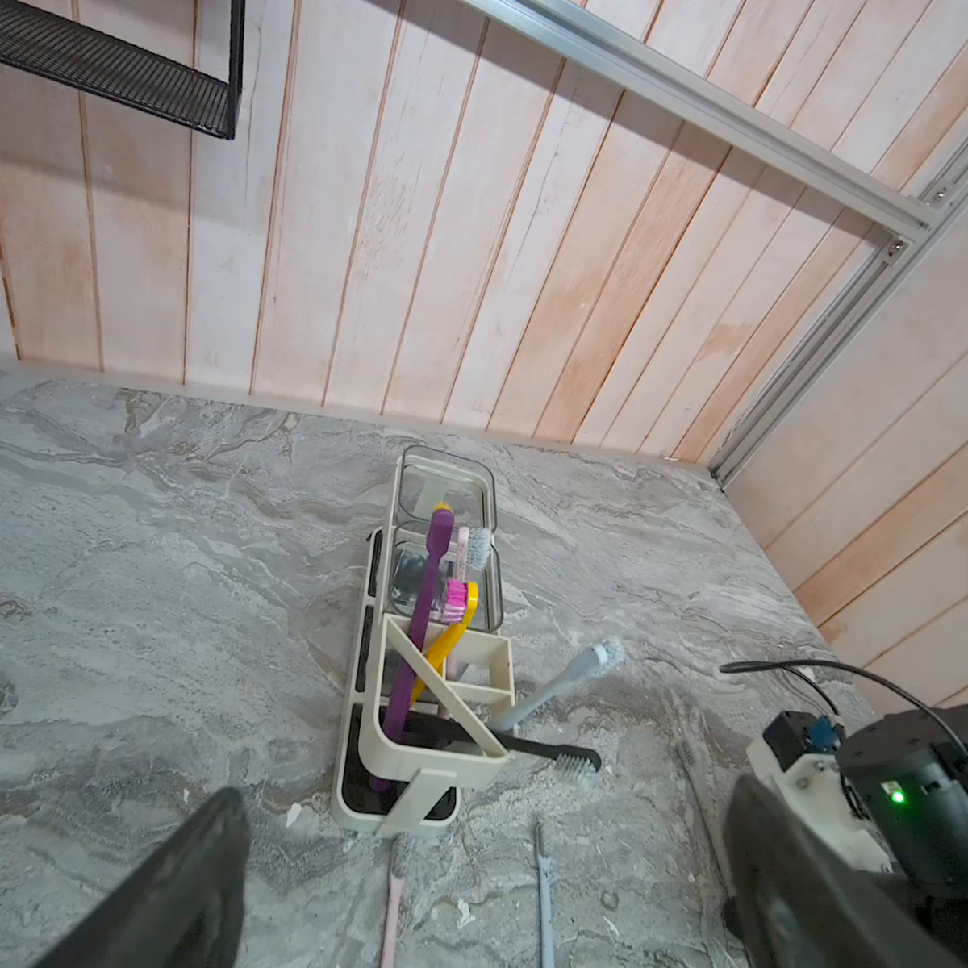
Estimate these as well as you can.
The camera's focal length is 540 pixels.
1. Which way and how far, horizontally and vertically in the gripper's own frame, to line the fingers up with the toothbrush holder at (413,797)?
Left 1.6 inches, then down 7.2 inches.
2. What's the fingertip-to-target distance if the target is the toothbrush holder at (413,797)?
9.0 inches.
